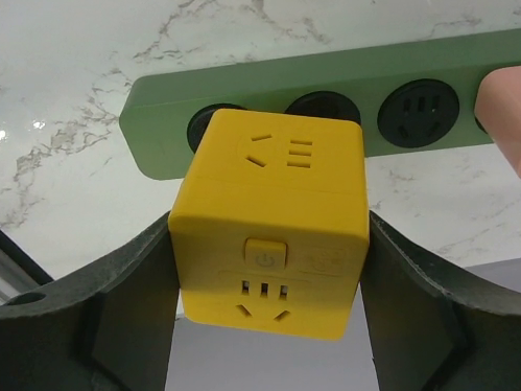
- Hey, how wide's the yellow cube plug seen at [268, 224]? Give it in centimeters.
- Approx. 5.7 centimeters
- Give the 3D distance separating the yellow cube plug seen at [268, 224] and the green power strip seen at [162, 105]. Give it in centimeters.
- Approx. 9.5 centimeters
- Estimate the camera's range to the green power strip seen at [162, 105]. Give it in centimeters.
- Approx. 18.4 centimeters
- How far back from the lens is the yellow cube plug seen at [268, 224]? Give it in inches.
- Approx. 4.6 inches
